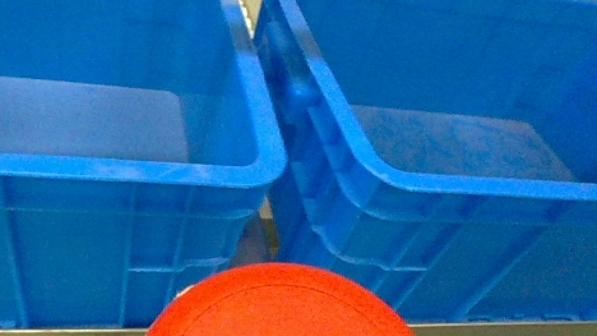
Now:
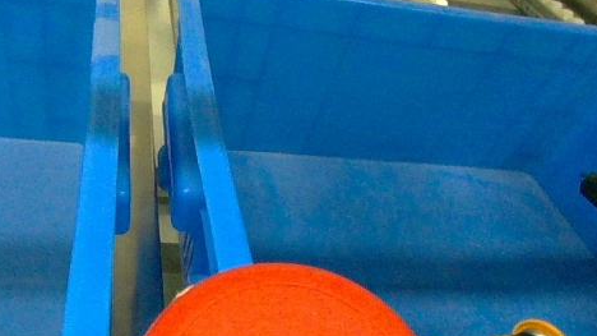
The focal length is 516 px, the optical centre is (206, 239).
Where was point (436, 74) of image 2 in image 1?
[454, 34]
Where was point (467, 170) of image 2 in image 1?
[477, 119]
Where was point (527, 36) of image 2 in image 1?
[526, 2]
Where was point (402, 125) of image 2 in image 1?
[425, 79]
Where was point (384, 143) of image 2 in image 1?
[410, 95]
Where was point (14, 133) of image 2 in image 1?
[119, 82]
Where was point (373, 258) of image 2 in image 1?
hidden
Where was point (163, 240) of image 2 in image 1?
hidden
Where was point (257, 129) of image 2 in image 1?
hidden
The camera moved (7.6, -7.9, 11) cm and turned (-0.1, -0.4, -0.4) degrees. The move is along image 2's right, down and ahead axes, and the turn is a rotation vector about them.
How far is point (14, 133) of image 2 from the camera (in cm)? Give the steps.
In image 1: (119, 82)
Lens distortion: small
Without the rotation = (119, 82) rotated by (0.1, 0.4, 0.4) degrees = (124, 81)
Disparity in x = 124 - 14 = 110 px
Pixels from centre = 124 - 206 = -82 px
Depth = (focal length * move right - pixels from centre * move ahead) / disparity = (516 * 7.6 - (-82) * 11) / 110 = (3921.6 - (-902)) / 110 = 4823.6 / 110 = 43.9 cm
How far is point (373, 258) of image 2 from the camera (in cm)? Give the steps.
In image 1: hidden, so can't triangulate
Depth ≈ 44.1 cm
